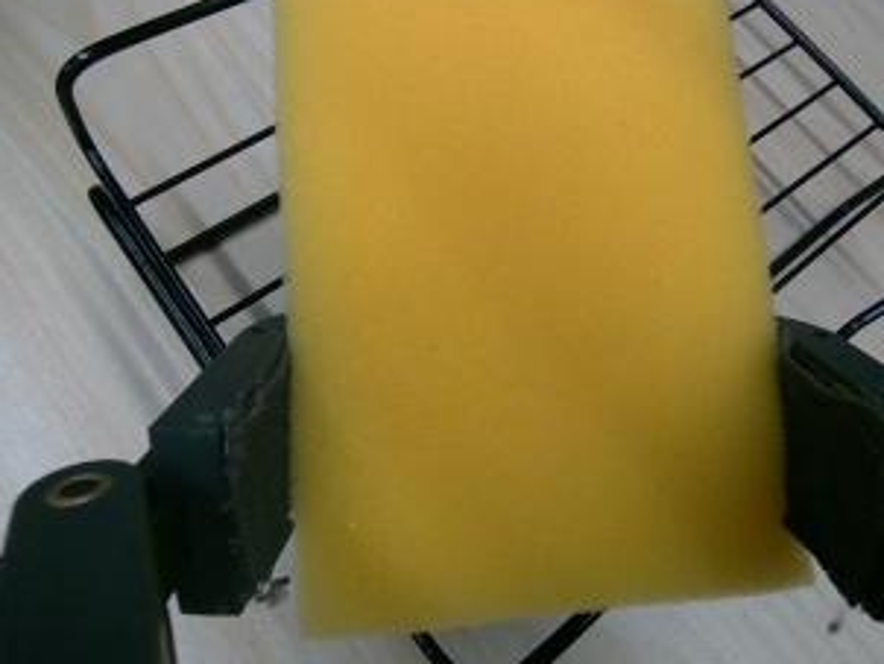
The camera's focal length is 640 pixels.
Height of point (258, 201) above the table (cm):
0.0
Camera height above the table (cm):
16.9
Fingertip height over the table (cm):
6.5
